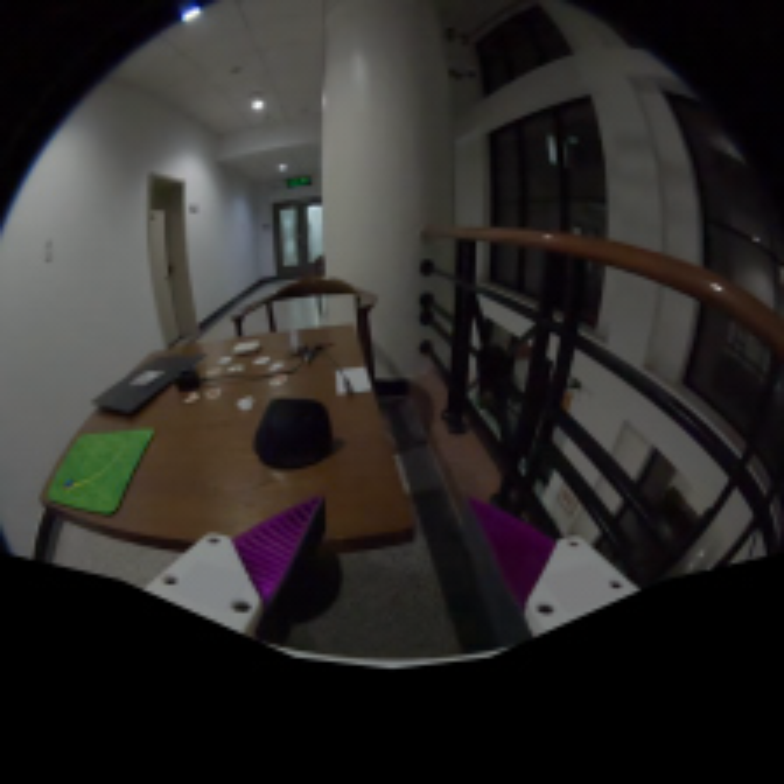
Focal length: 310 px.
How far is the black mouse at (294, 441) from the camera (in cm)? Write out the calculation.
Real size ≈ 8.4 cm
Edges: (294, 400), (294, 467)
Size in the image = 467 - 400 = 67 px
Distance from the camera = focal length × real size / size in the image = 310 × 8.4 / 67 = 38.9 cm
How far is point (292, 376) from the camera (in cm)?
59.5
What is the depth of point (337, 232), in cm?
157.8
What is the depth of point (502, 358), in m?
0.951
